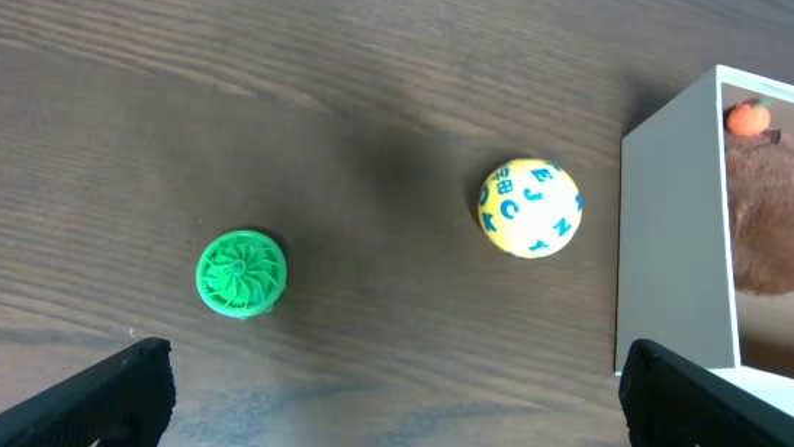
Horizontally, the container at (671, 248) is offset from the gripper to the right.
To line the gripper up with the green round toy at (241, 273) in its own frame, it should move 0.088 m to the left and 0.090 m down.
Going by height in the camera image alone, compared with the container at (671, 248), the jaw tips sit lower.
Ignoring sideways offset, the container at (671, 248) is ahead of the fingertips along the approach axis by 0.176 m.
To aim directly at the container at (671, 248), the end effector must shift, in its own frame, down.
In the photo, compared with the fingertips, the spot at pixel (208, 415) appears lower.
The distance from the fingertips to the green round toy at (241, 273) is 0.201 m.
